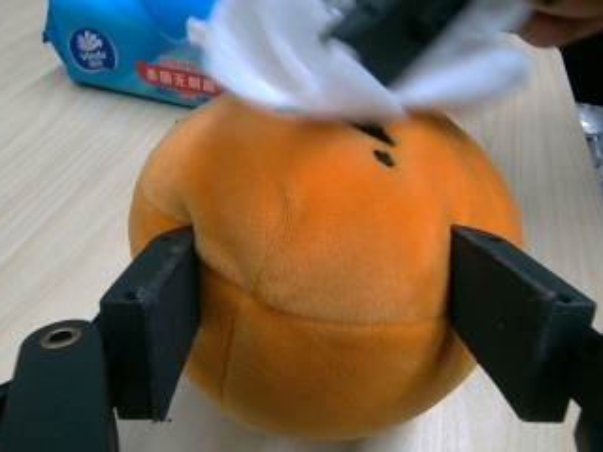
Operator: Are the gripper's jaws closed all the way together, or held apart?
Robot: They are held apart, with the soft toy between them.
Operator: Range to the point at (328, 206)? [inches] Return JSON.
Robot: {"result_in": 3.2}
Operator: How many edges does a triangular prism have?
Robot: A triangular prism has nine edges.
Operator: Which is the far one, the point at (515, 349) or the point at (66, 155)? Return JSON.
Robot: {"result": "point at (66, 155)"}
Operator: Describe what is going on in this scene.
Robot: Two black gripper jaws are on either side of a round orange plush toy on a light wood-grain table. A blurry white wipe or cloth is over the top of the toy, with a dark object against it and part of a hand at the upper right. A blue Vinda packet lies behind the toy.
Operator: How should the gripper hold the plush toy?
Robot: Squeeze it gently but firmly from both sides, since it is soft and will give under the jaws.
